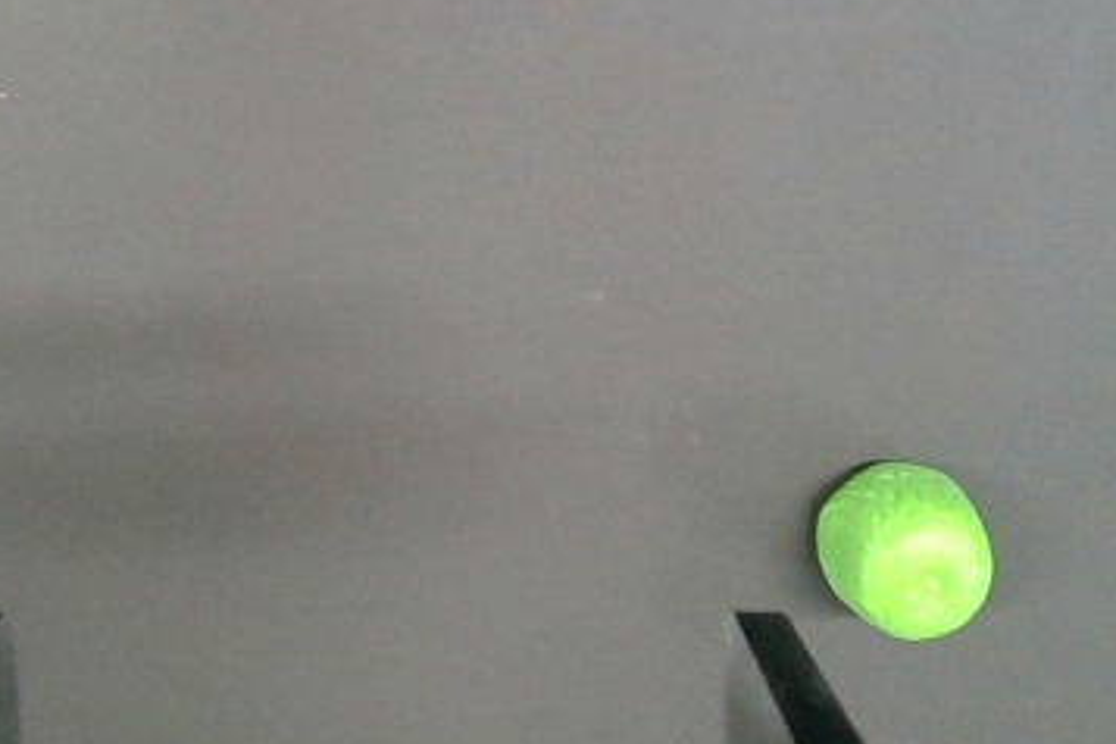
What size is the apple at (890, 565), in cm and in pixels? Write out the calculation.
True size ≈ 7.6 cm
Edge pixels: (847, 609), (964, 492)
Size in pixels = √((964 - 847)² + (609 - 492)²) = 165 px
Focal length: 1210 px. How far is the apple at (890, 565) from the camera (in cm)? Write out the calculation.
Distance = focal length × true size / size in pixels = 1210 × 7.6 / 165 = 55.7 cm
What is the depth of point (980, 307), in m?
0.578
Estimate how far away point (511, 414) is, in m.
0.590
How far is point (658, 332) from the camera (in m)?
0.581
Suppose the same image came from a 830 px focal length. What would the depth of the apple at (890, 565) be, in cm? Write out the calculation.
Distance = focal length × true size / size in pixels = 830 × 7.6 / 165 = 38.2 cm
